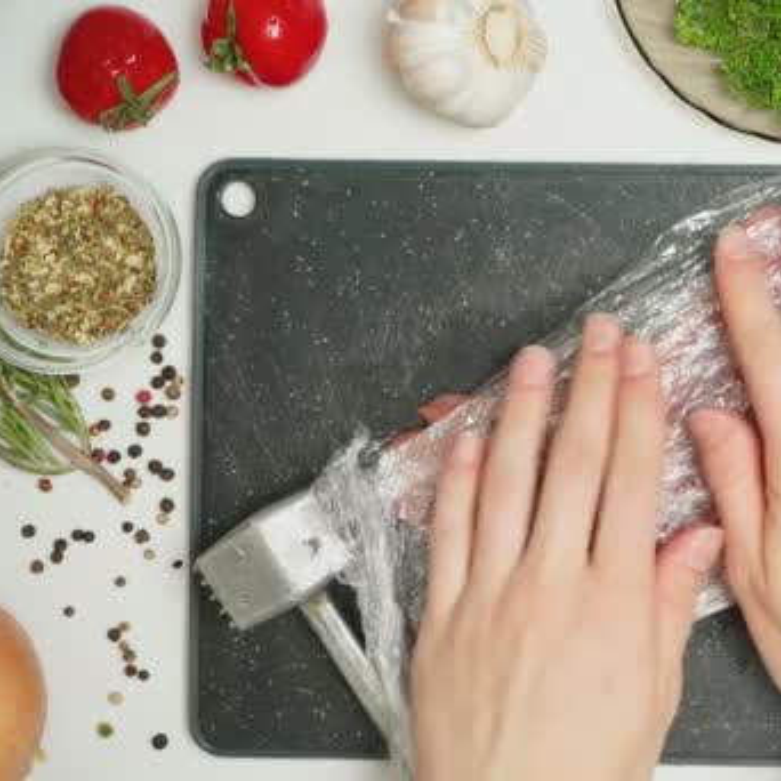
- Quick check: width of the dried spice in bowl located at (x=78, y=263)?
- Approx. 56 mm.
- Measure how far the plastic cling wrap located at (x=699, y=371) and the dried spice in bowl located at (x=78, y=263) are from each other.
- Approx. 216 mm.
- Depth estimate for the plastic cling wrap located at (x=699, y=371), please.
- Approx. 691 mm.
